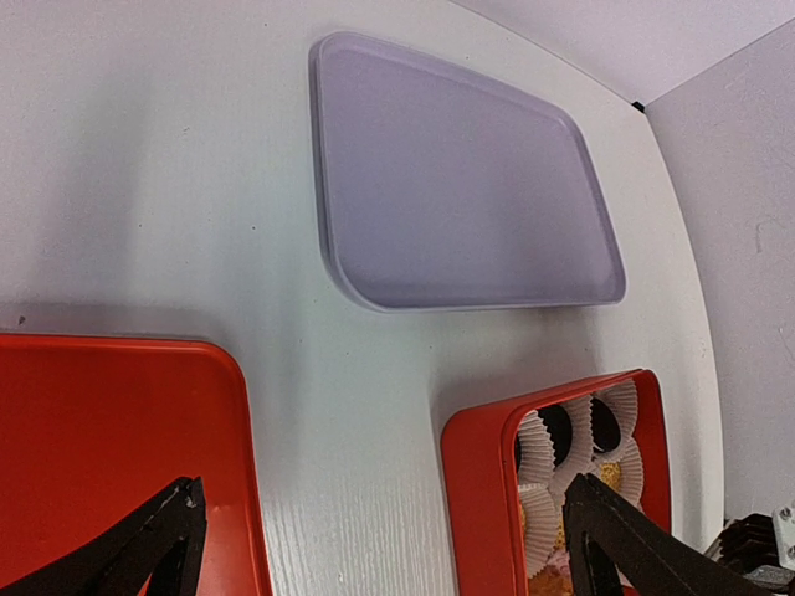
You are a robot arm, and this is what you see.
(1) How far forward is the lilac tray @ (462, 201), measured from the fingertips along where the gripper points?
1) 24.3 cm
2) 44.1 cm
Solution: 1)
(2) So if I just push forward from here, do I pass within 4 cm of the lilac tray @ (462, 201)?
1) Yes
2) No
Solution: 2)
